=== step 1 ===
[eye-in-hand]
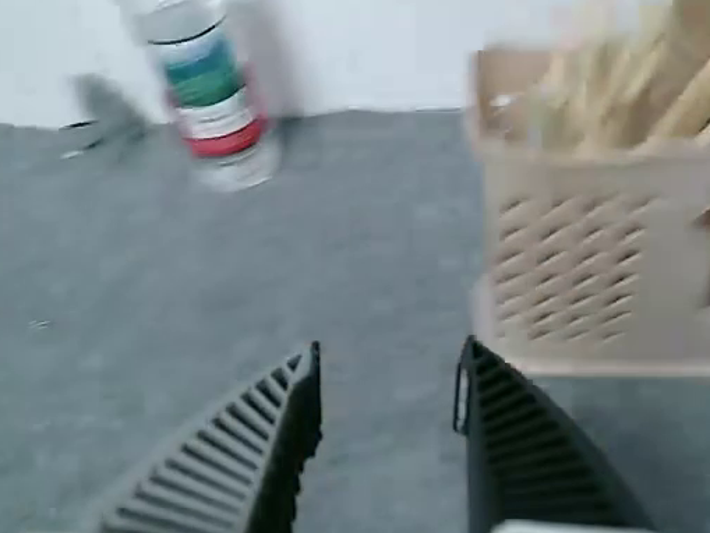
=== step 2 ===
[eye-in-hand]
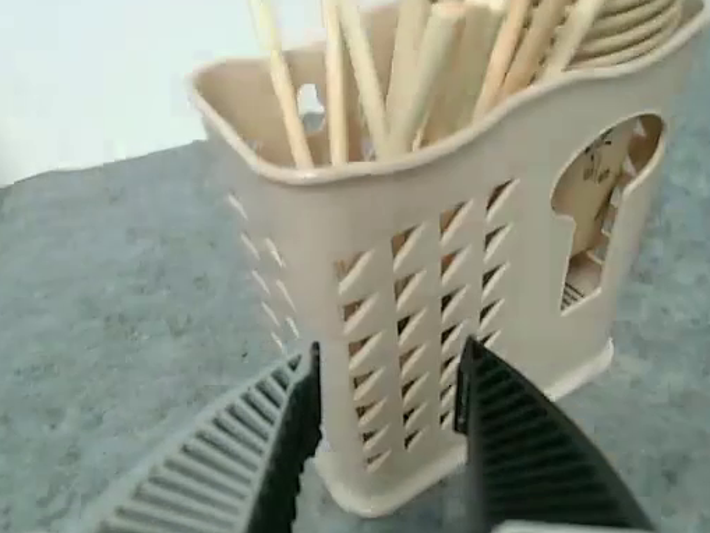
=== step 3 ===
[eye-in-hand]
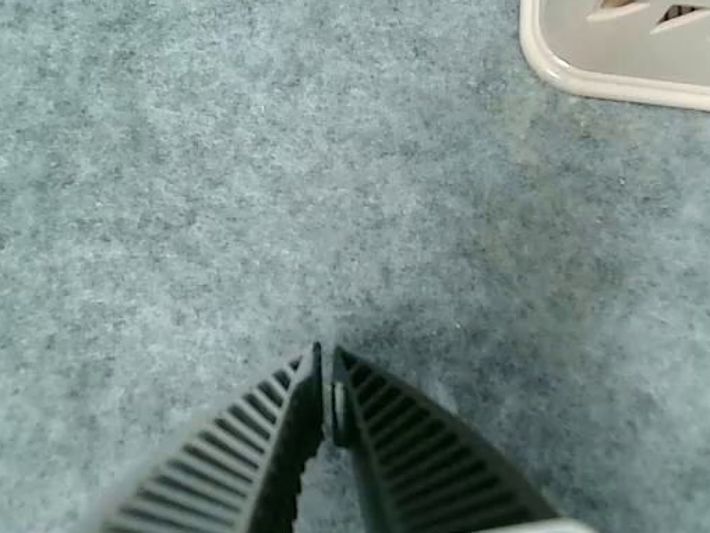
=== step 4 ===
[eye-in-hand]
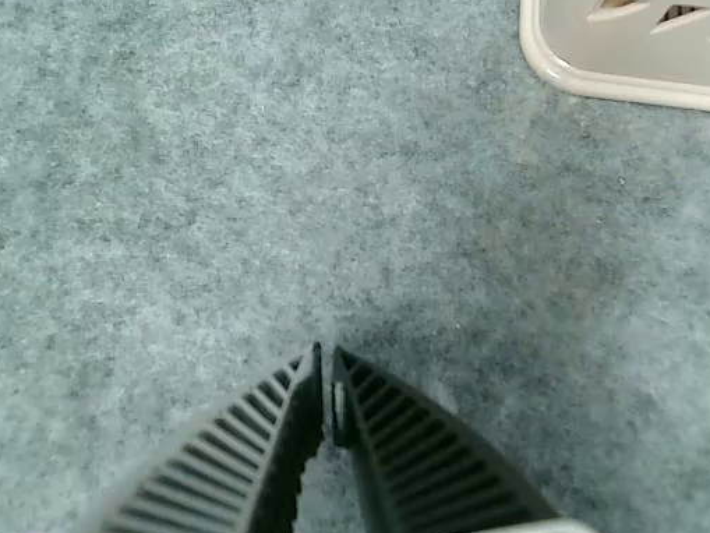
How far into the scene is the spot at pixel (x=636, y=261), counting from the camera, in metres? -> About 0.163 metres.
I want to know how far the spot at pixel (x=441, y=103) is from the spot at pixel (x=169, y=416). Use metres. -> About 0.105 metres.
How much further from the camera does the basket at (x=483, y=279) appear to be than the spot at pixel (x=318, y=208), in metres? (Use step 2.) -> About 0.048 metres.
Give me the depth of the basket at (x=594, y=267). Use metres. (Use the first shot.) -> About 0.243 metres.
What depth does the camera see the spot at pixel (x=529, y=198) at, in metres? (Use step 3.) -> About 0.166 metres.
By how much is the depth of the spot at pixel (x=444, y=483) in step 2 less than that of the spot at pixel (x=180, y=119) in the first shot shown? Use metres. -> 0.163 metres.
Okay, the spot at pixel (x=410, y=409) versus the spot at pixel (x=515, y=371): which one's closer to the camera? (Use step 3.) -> The spot at pixel (x=410, y=409).
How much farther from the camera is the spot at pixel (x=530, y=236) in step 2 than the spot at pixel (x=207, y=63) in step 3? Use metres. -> 0.027 metres.
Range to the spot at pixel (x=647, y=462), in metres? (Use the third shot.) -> About 0.156 metres.
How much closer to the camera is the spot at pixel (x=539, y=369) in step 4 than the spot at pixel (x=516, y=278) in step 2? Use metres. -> 0.043 metres.
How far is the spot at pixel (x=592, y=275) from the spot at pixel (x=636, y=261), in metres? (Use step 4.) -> About 0.012 metres.
